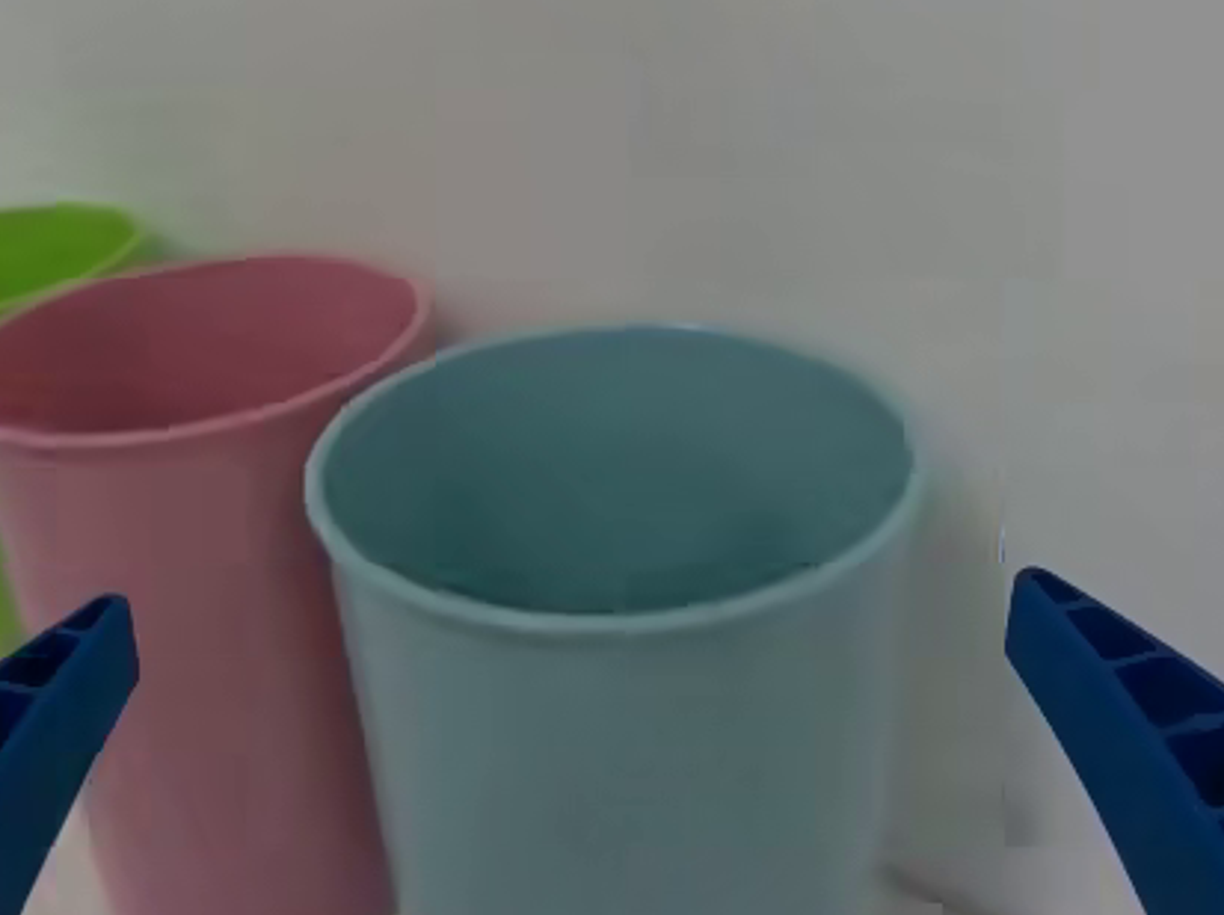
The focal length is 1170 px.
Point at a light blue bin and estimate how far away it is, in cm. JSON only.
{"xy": [623, 721], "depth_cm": 26.0}
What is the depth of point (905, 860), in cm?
43.8
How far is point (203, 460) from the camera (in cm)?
34.9
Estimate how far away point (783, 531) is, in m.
0.375
